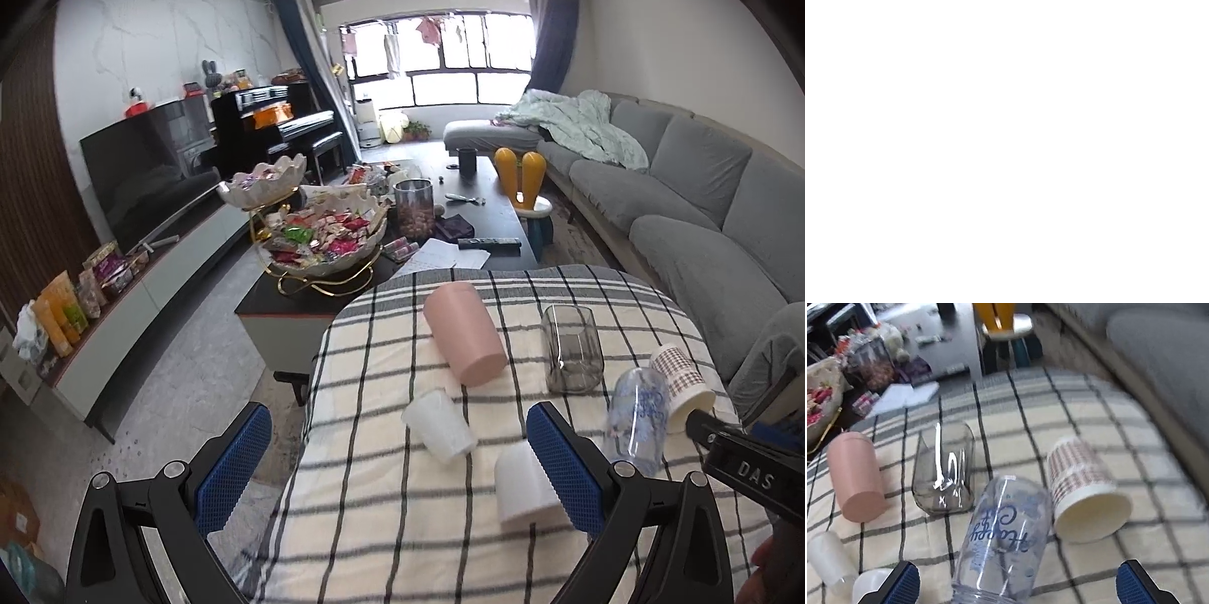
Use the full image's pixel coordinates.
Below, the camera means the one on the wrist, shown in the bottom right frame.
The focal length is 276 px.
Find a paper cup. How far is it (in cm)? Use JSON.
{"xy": [1083, 495], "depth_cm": 21.6}
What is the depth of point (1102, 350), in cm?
105.0
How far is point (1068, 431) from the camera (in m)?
0.35
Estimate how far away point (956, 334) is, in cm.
85.6
